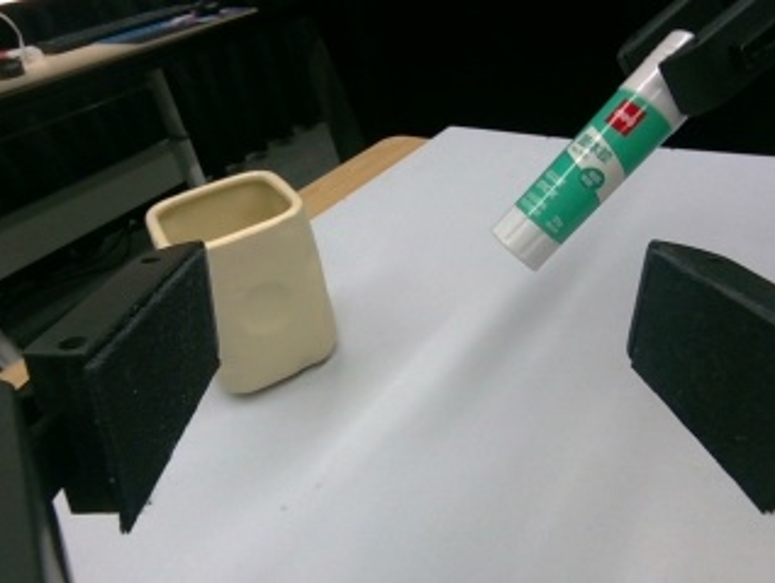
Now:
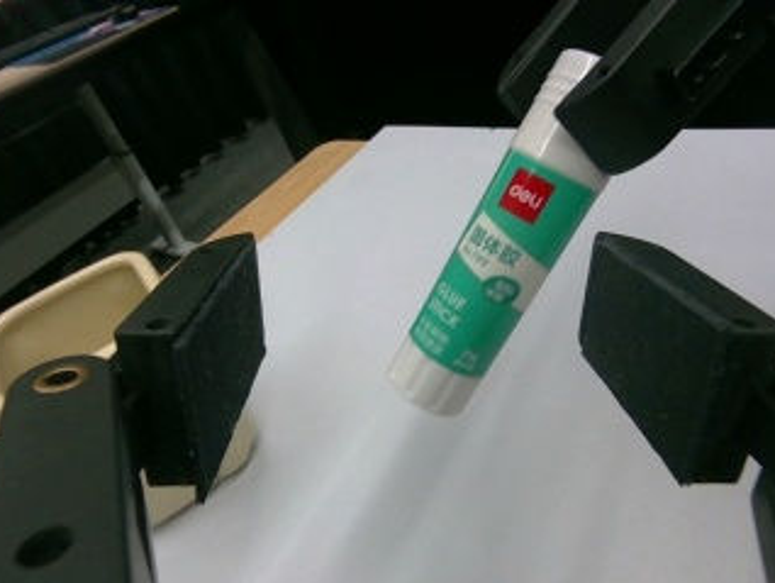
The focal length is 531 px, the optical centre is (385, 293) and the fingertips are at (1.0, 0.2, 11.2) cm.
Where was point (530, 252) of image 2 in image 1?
[618, 156]
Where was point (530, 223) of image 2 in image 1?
[623, 135]
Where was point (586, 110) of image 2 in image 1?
[679, 65]
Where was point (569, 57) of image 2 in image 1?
[674, 34]
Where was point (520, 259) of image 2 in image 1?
[610, 159]
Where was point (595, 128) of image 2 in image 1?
[683, 77]
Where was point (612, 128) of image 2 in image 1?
[694, 79]
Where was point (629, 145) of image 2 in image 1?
[703, 93]
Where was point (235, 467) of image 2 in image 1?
[319, 358]
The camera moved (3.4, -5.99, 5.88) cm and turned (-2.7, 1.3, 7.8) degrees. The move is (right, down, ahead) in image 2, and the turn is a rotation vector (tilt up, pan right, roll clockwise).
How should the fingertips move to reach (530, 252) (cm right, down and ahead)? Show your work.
Same point in image 1: (618, 156)
Lens distortion: small
With the camera's turn undone = (618, 156) rotated by (2.7, -1.3, -7.8) degrees = (585, 101)
Disparity in y = 101 − 252 = -151 px
Pixels from centre = 101 − 293 = -192 px
Depth = (focal length × move down − pixels from centre × move ahead) ÷ disparity = (531 × (-5.99) − (-192) × 5.88) ÷ (-151) = (-3180.69 − (-1128.96)) ÷ (-151) = -2051.73 ÷ (-151) = 13.6 cm
Right of the camera = (x − centre x) × depth ÷ focal length = (530 − 385) × 13.6 ÷ 531 = 3.7 cm
Down from the camera = (y − centre y) × depth ÷ focal length = (252 − 293) × 13.6 ÷ 531 = -1.1 cm
Offset = (right, down, depth) − fingertips = (3.7, -1.1, 13.6) − (1.0, 0.2, 11.2) = (2.7, -1.3, 2.4) cm
Between the fingers? no
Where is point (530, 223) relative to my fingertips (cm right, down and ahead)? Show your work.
Same point in image 1: (623, 135)
Lens distortion: small
With the camera's turn undone = (623, 135) rotated by (2.7, -1.3, -7.8) degrees = (587, 79)
Disparity in y = 79 − 223 = -144 px
Pixels from centre = 79 − 293 = -214 px
Depth = (focal length × move down − pixels from centre × move ahead) ÷ disparity = (531 × (-5.99) − (-214) × 5.88) ÷ (-144) = (-3180.69 − (-1258.32)) ÷ (-144) = -1922.37 ÷ (-144) = 13.3 cm
Right of the camera = (x − centre x) × depth ÷ focal length = (530 − 385) × 13.3 ÷ 531 = 3.6 cm
Down from the camera = (y − centre y) × depth ÷ focal length = (223 − 293) × 13.3 ÷ 531 = -1.8 cm
Offset = (right, down, depth) − fingertips = (3.6, -1.8, 13.3) − (1.0, 0.2, 11.2) = (2.6, -2.0, 2.1) cm
Between the fingers? no
